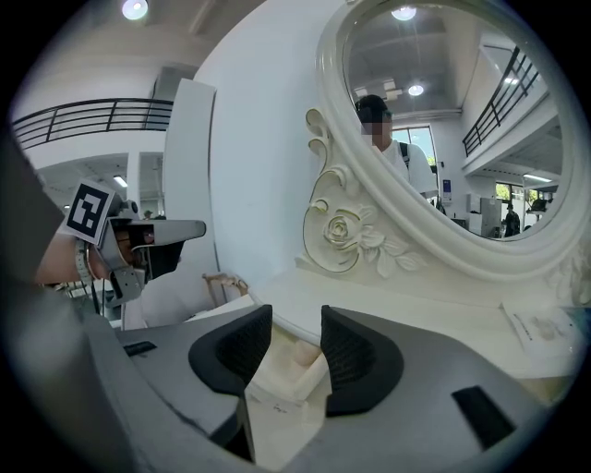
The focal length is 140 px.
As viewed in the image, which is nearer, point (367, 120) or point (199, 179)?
point (367, 120)

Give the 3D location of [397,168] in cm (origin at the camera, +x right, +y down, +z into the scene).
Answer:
(13.9, -9.2, 15.4)

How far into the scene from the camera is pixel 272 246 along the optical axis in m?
0.43

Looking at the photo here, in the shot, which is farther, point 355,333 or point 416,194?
point 416,194

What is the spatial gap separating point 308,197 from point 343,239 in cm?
14.9

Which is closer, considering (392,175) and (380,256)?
(392,175)

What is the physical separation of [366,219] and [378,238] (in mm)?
35

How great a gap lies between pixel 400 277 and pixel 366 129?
0.23 m

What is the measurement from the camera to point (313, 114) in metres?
0.20

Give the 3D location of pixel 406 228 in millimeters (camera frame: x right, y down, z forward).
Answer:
(147, -10, 156)

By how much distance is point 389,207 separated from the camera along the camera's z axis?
166 millimetres

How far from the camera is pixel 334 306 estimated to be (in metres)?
0.18

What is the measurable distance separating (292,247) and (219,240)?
56.2 centimetres

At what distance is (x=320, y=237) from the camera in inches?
10.03

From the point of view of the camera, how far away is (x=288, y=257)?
39.2cm

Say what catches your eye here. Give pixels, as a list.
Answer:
- vanity drawer (283, 384)

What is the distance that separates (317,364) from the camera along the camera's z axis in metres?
0.11

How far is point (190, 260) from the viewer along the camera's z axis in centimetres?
68.5
